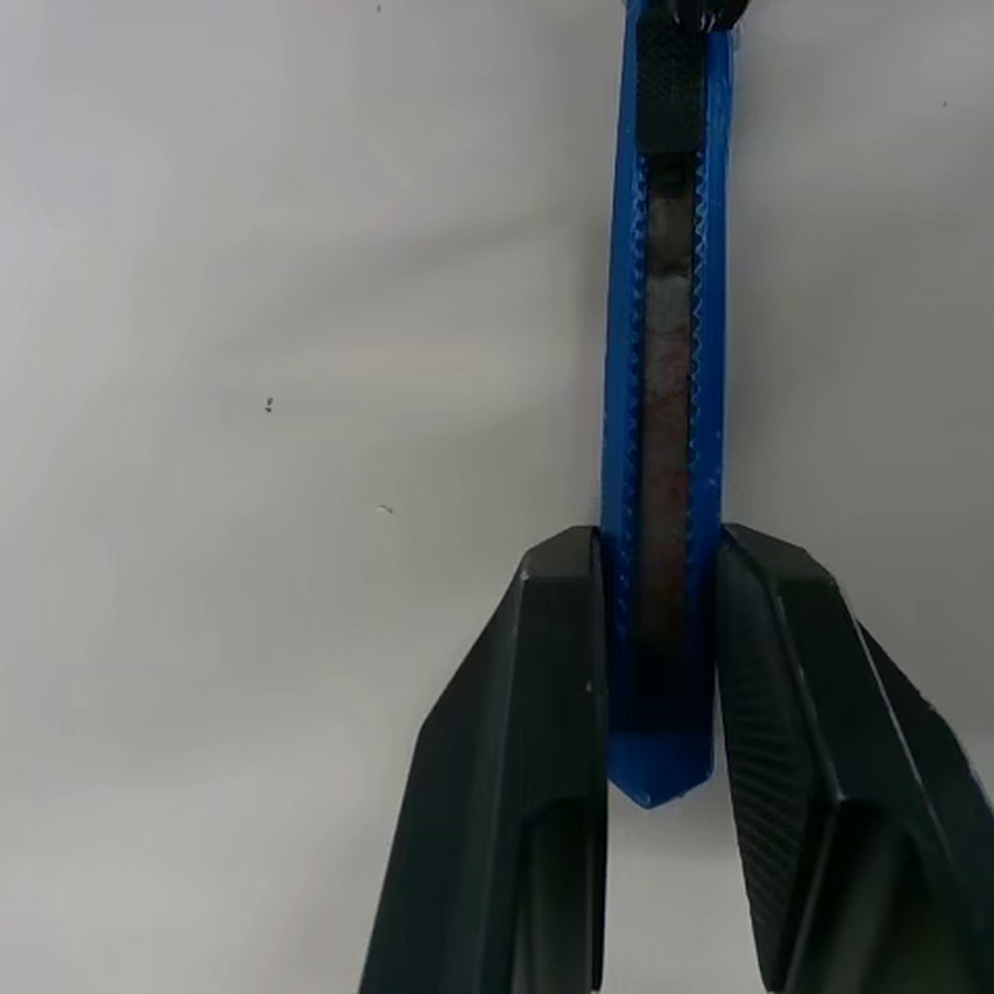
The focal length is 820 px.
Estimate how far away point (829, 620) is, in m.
0.072
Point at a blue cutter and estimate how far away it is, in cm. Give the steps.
Location: (665, 415)
Edge pixels: (604, 400), (722, 406)
Apparent size = √((722 − 604)² + (406 − 400)²) = 118 px
Real size ≈ 1.4 cm
Distance from the camera = focal length × real size ÷ apparent size = 820 × 1.4 ÷ 118 = 9.7 cm
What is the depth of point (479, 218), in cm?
10.8
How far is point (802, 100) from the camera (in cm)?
10.2
